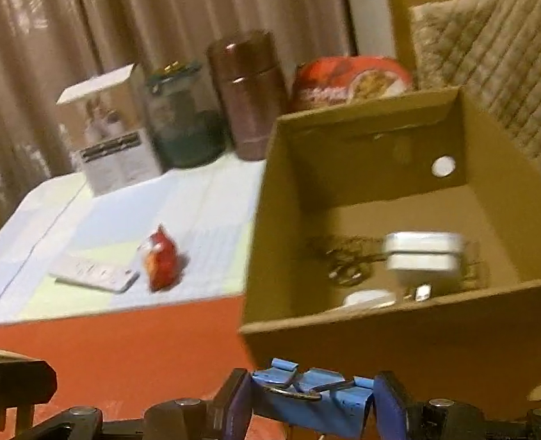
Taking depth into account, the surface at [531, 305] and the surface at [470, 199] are 32 centimeters apart.
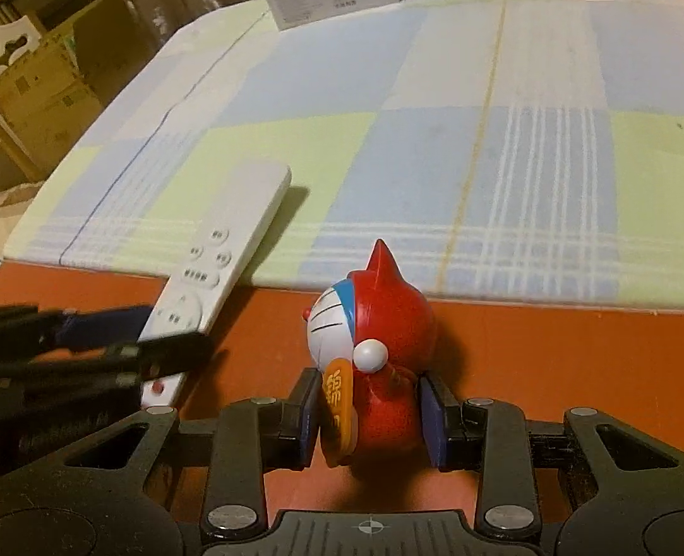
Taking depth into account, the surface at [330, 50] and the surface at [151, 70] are 27 centimeters apart.
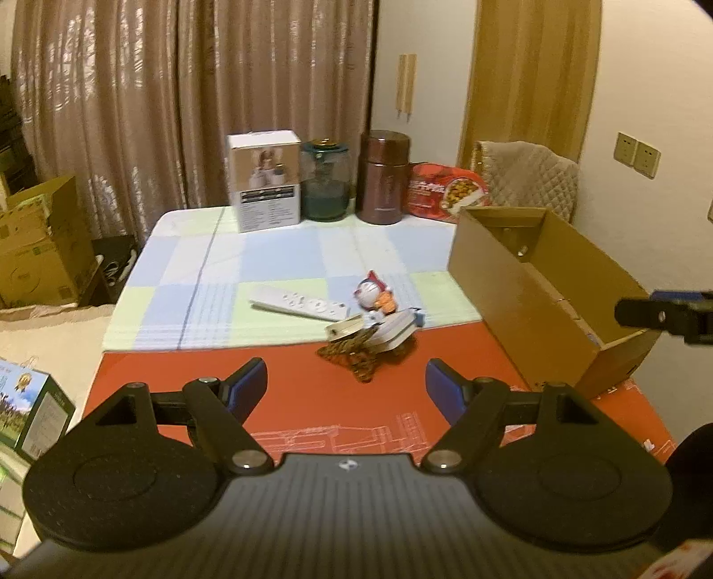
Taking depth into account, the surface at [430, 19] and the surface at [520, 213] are 73 centimeters apart.
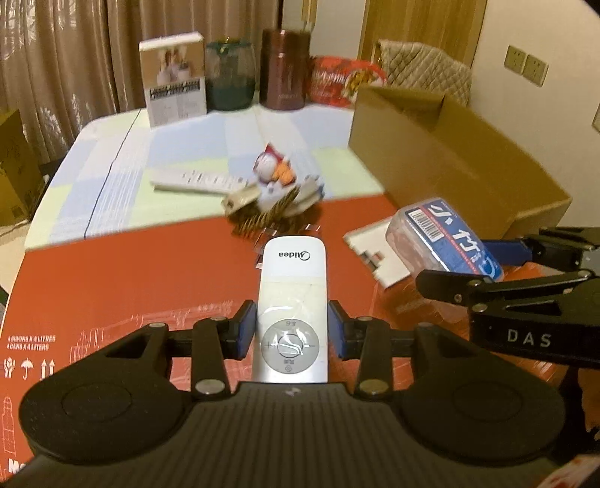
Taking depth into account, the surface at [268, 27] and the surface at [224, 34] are 24 centimeters apart.
